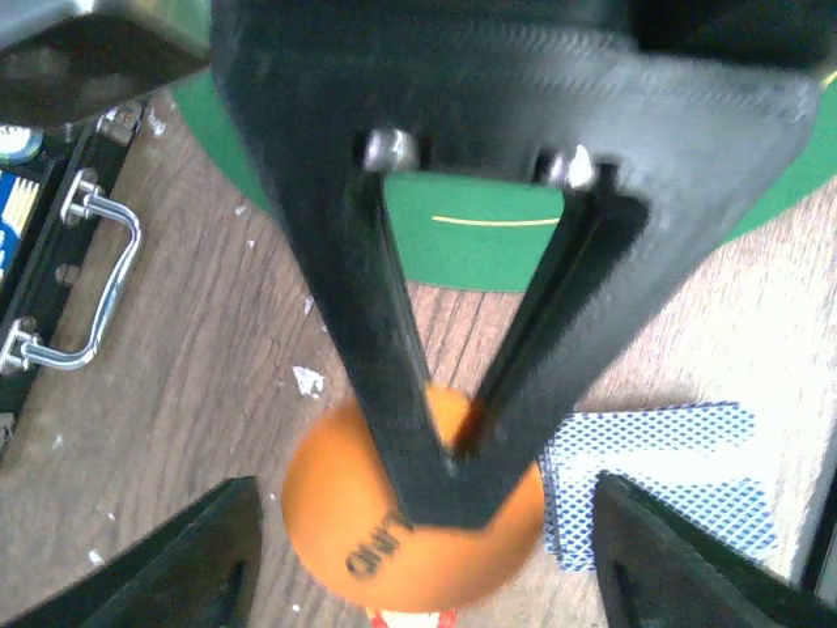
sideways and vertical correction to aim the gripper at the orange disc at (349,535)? left: 1.4 centimeters and down: 0.4 centimeters
